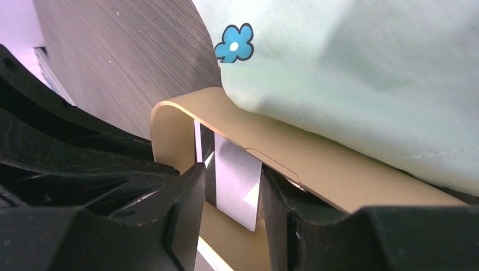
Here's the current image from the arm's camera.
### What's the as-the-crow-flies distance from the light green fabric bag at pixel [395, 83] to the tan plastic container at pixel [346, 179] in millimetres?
Around 38 millimeters.

